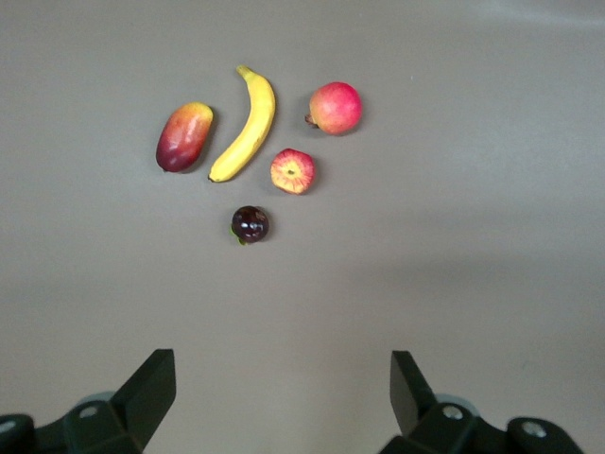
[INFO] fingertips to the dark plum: 76 millimeters left, 38 millimeters up, 415 millimeters forward
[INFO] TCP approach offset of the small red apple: 401 millimeters
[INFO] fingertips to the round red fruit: 440 millimeters
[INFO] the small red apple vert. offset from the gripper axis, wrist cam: 117 millimeters up
